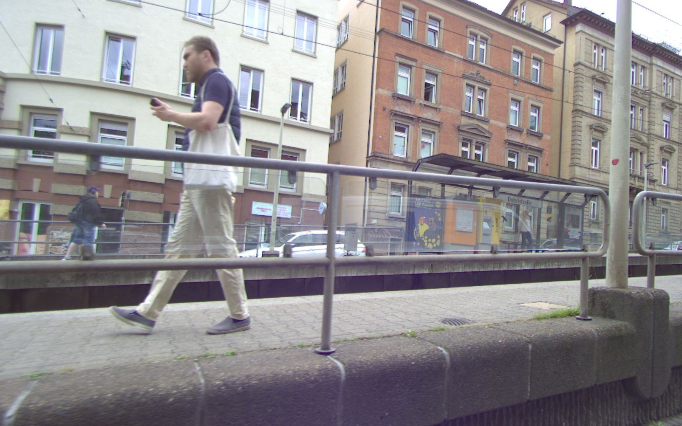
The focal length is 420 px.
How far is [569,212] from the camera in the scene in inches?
681

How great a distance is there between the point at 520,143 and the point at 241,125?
2935 centimetres

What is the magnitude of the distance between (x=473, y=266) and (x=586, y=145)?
2531cm

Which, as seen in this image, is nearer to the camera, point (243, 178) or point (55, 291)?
point (243, 178)

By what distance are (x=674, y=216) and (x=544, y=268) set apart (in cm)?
3150

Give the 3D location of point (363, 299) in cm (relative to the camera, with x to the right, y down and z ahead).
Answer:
(56, 202, 1008)

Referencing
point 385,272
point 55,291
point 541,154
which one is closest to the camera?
point 55,291

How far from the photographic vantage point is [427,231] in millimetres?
14082

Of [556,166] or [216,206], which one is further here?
[556,166]

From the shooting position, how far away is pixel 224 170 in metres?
2.25

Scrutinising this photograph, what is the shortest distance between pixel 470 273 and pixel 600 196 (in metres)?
10.8

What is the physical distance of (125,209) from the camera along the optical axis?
173 centimetres

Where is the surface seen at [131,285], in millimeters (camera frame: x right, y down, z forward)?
(-4593, 1531, 9266)

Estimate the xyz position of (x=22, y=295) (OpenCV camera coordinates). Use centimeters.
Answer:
(-632, 157, 844)

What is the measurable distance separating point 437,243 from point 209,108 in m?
12.5

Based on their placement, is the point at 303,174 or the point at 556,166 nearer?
the point at 303,174

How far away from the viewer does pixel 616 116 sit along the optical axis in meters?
3.13

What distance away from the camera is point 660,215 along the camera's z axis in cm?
3626

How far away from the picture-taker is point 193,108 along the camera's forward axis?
2.36 m

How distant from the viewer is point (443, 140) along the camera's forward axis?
1017 inches

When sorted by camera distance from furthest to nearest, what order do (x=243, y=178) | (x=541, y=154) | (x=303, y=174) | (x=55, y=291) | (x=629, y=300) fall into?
(x=541, y=154)
(x=303, y=174)
(x=55, y=291)
(x=629, y=300)
(x=243, y=178)

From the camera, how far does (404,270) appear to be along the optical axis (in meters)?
11.5

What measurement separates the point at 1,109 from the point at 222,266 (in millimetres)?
20917
